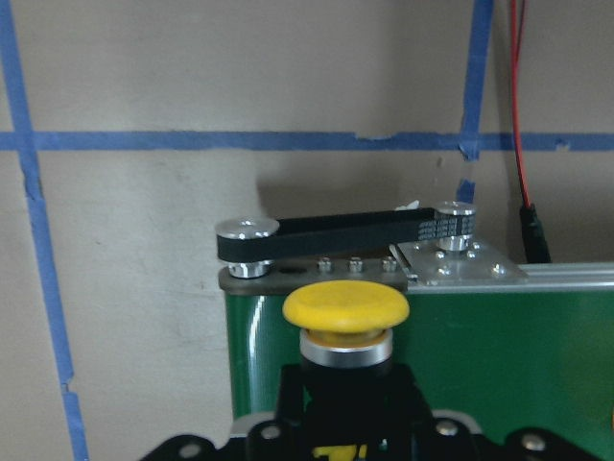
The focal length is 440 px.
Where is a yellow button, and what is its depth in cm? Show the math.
Location: (340, 306)
Edges: (283, 306), (408, 306)
Size in the image = 408 - 283 = 125 px
Real size: about 4.2 cm
Depth = focal length * real size / size in the image = 440 * 4.2 / 125 = 14.8 cm
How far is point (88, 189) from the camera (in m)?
0.246
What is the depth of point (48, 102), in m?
0.231
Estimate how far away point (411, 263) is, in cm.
21.0
